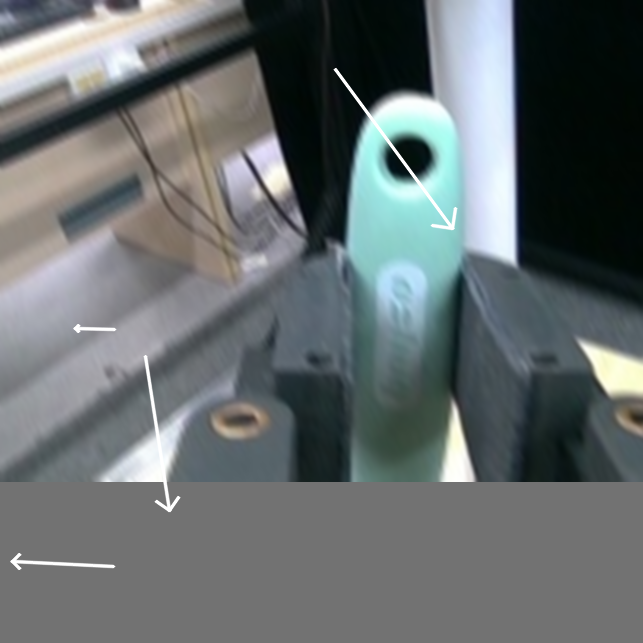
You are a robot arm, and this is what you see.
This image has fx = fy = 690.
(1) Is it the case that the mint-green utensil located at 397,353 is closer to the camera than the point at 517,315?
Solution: no
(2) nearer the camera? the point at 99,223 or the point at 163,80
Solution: the point at 163,80
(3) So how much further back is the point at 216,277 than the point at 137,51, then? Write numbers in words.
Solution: forty-one centimetres
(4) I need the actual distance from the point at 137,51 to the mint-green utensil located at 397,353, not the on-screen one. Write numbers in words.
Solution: one hundred fifty-three centimetres
